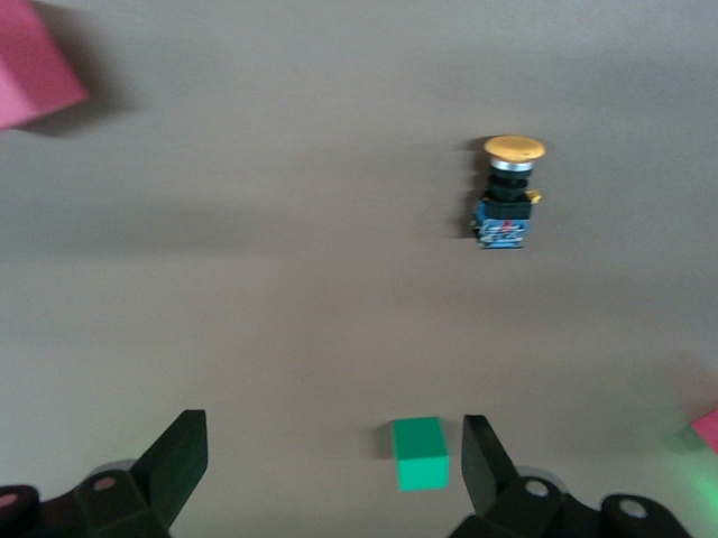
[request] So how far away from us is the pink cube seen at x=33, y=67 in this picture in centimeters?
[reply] 24 centimeters
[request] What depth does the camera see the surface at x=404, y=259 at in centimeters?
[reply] 36 centimeters
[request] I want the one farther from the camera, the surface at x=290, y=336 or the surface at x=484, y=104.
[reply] the surface at x=290, y=336
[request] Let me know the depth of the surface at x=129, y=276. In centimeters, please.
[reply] 35 centimeters
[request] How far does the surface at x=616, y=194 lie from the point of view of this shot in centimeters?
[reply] 34 centimeters
